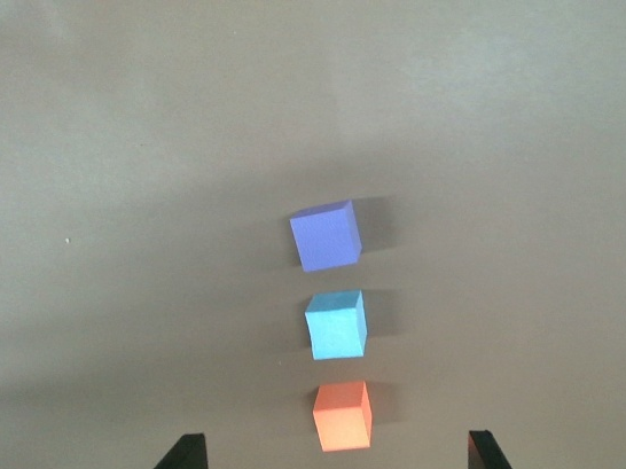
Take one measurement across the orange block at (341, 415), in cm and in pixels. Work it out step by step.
Actual size ≈ 8.3 cm
Endpoints: (339, 383), (345, 449)
Apparent size = sqrt((345 - 339)^2 + (449 - 383)^2) = 66 px
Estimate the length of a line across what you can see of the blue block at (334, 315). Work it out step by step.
Actual size ≈ 8.1 cm
Endpoints: (332, 292), (340, 357)
Apparent size = sqrt((340 - 332)^2 + (357 - 292)^2) = 65 px
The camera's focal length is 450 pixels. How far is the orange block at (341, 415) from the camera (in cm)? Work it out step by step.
Depth = focal length * actual size / apparent size = 450 * 8.3 / 66 = 56.6 cm
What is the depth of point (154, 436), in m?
0.662
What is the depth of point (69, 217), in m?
0.552
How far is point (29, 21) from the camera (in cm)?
47.8
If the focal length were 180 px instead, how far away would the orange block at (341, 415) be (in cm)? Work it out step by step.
Depth = focal length * actual size / apparent size = 180 * 8.3 / 66 = 22.6 cm
